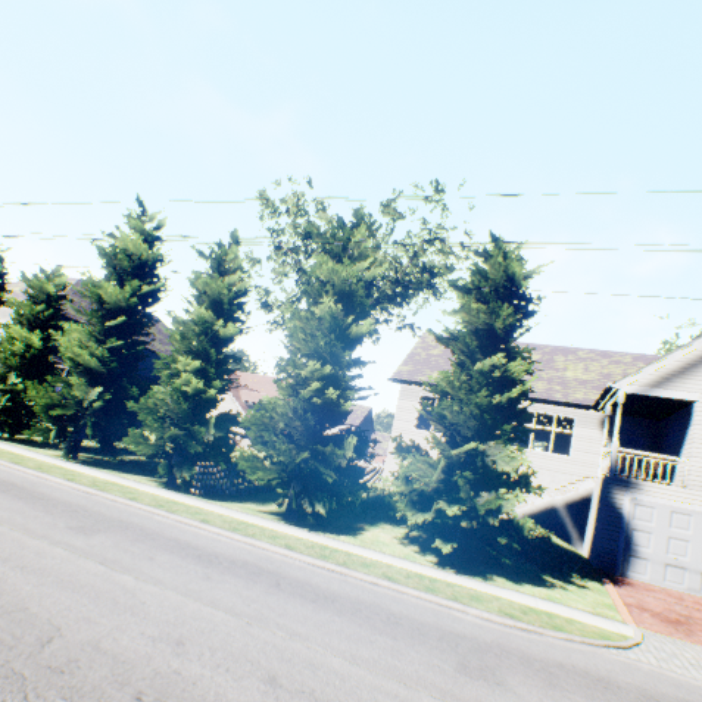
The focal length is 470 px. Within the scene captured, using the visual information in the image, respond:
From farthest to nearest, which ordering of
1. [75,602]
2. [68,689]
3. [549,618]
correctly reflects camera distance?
[549,618] > [75,602] > [68,689]

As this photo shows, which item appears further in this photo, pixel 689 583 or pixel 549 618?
pixel 689 583

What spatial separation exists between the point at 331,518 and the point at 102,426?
10936mm

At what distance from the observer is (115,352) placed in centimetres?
2141

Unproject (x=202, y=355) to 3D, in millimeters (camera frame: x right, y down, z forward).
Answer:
(-6004, 231, 18870)

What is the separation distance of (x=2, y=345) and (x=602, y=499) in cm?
2766

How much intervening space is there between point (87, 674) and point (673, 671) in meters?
9.79

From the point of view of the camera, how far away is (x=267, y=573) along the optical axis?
916cm

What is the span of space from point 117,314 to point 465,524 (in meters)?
17.6

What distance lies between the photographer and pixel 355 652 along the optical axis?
619 centimetres

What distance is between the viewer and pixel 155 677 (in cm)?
450

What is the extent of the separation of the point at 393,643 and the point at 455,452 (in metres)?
7.94

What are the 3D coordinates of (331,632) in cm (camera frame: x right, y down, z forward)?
(-29, 423, 675)

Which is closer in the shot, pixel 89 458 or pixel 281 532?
pixel 281 532

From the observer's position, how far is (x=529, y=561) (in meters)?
15.0

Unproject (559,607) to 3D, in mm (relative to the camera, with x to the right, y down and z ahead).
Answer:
(5169, 6371, 11308)

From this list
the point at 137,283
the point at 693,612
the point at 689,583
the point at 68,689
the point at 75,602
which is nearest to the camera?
the point at 68,689

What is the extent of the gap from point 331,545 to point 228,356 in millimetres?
9530

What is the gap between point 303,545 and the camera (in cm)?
1212

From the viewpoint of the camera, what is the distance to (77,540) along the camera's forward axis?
28.1ft

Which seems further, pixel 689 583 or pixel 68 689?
pixel 689 583

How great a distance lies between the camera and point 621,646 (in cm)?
910

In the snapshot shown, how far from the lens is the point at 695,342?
1744 cm
